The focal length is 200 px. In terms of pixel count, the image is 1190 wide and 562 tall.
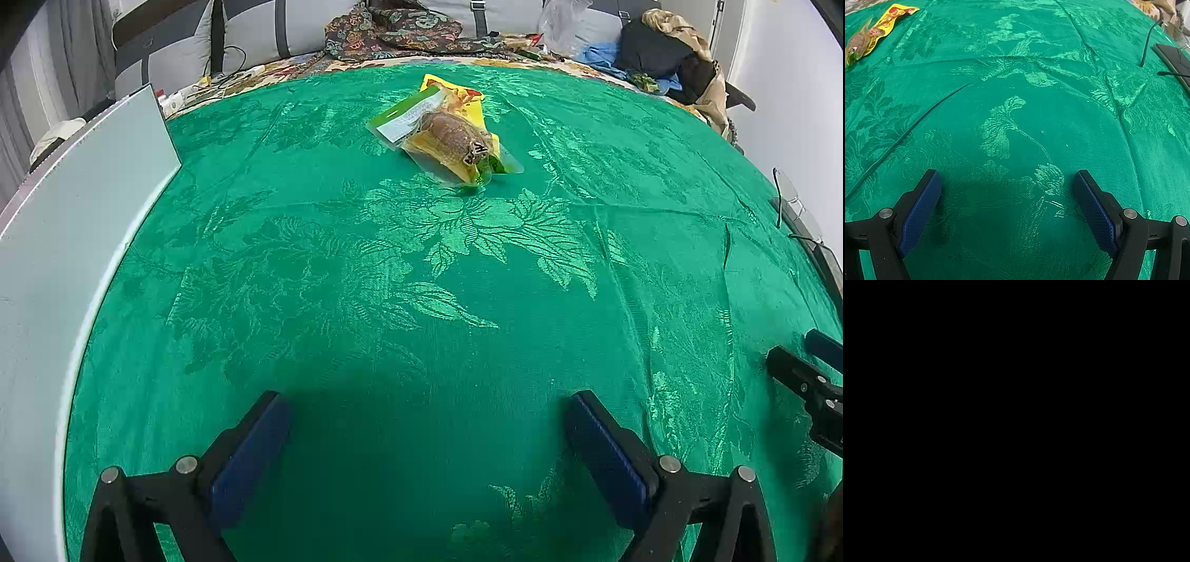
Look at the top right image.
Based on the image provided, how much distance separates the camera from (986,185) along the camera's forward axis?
12.1 cm

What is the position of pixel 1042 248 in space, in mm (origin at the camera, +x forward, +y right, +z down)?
(101, 15, 63)

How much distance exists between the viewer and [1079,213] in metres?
0.112

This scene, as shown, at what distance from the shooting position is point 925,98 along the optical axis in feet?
0.516

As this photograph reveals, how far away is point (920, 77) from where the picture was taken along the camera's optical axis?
0.569 feet

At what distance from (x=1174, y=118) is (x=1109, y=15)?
0.249m

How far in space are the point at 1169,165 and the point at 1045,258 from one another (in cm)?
12.3

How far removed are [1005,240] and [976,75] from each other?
140mm

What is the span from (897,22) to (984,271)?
37.6 cm

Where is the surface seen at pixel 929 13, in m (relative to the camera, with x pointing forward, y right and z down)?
(0.268, -0.152, -0.218)

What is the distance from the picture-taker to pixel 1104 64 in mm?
194

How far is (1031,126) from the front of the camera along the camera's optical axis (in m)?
0.145

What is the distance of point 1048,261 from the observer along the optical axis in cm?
9.7

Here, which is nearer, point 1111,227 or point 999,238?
point 1111,227

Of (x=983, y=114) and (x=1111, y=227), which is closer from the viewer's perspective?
(x=1111, y=227)

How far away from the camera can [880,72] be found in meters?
0.180

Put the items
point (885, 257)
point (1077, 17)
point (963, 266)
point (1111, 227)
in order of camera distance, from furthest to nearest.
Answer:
1. point (1077, 17)
2. point (963, 266)
3. point (1111, 227)
4. point (885, 257)

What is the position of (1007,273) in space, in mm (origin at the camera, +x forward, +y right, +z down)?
(92, -4, 75)

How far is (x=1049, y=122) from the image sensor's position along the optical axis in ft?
0.486

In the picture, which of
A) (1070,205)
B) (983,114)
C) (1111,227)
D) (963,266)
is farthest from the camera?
(983,114)

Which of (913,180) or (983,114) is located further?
(983,114)

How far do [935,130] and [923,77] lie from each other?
70 millimetres

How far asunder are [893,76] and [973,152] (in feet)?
0.440
